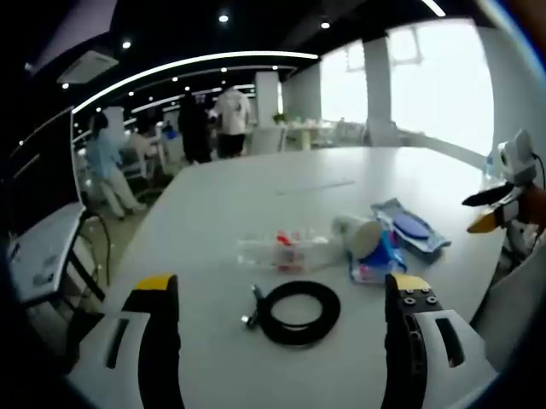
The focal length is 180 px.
Question: What's the distance between the surface at (259, 232) and the surface at (289, 180)? Use cm. Roughly is fine.
Answer: 32 cm

Question: What's the distance between the surface at (312, 78) and the surface at (254, 353)? Use cm. Roughly is fine.
Answer: 542 cm

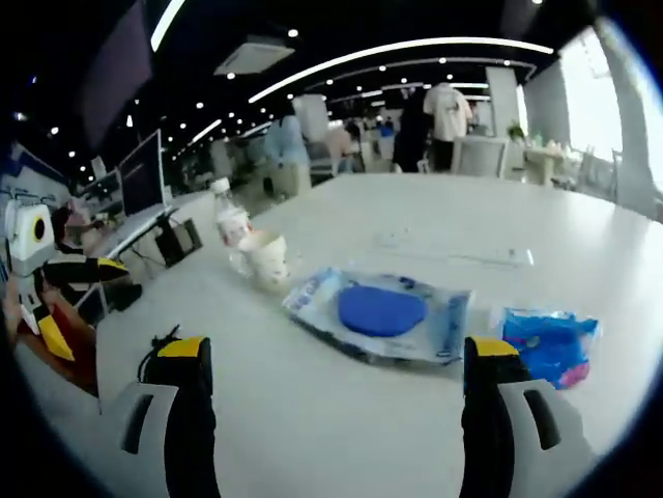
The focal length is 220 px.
Question: What's the distance between the surface at (371, 260) and the surface at (453, 324)? Use cm. Roughly is fine.
Answer: 18 cm

Question: What's the distance between the surface at (201, 288) and the surface at (291, 422)? Use cm. Roughly is fine.
Answer: 31 cm

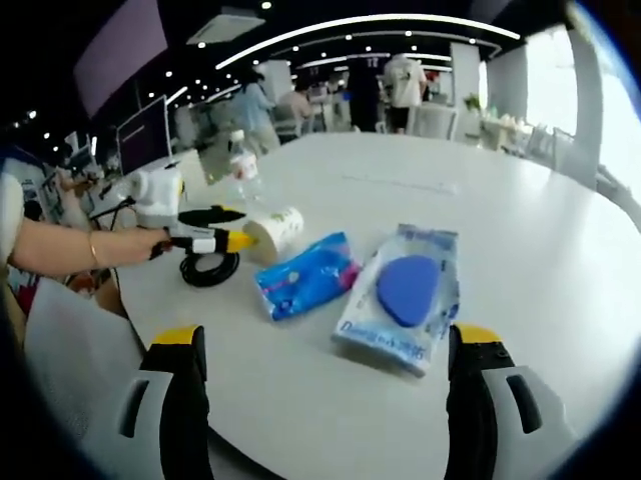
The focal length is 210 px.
Question: What's the distance between the surface at (278, 403) and the surface at (256, 112)? Use cm. Roughly is fine.
Answer: 288 cm

Question: What's the distance between the surface at (239, 105) and the surface at (325, 105)? Use cm. Roughly is fine.
Answer: 158 cm

